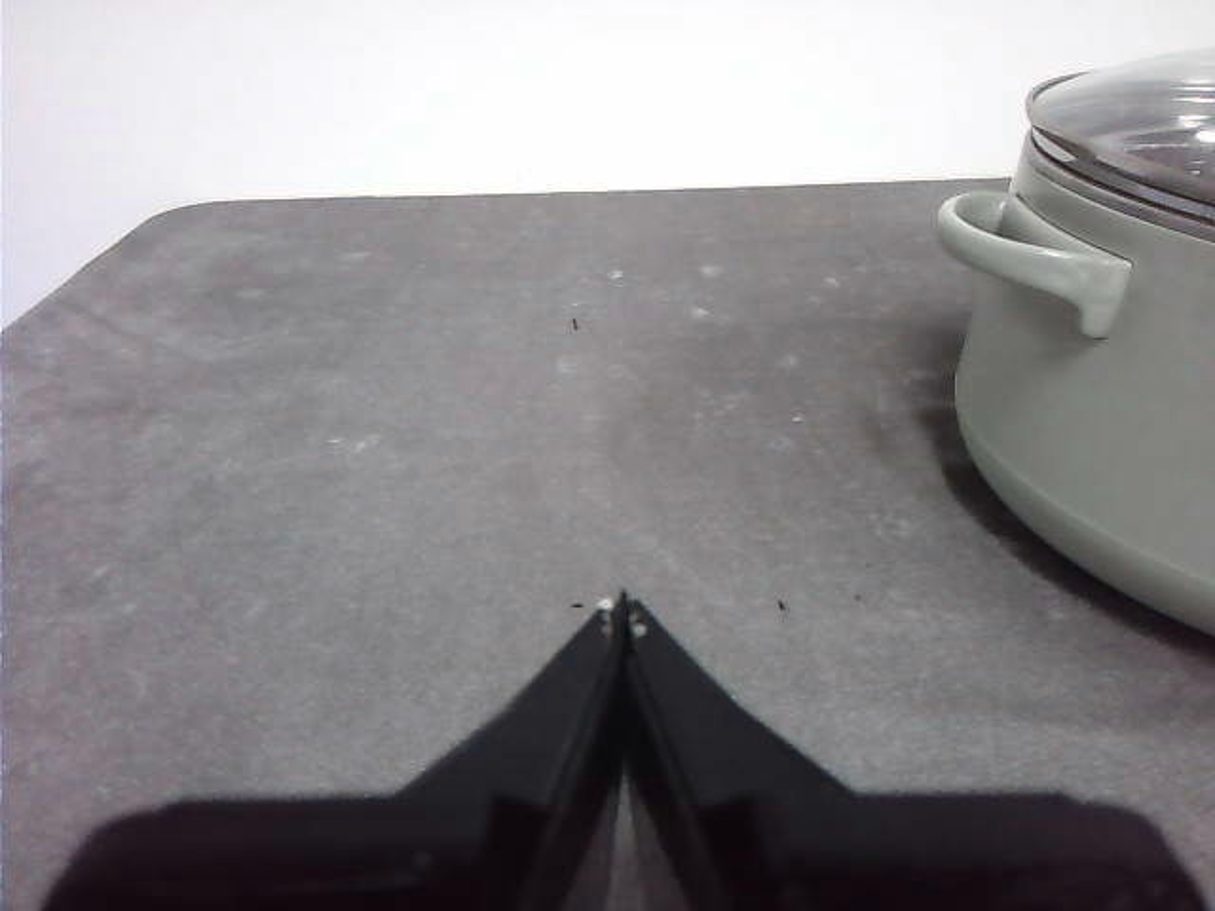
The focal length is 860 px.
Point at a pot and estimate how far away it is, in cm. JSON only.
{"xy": [1086, 371], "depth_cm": 27.5}
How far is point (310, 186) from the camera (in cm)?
72.7
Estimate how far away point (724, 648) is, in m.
0.29
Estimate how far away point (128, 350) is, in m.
0.49
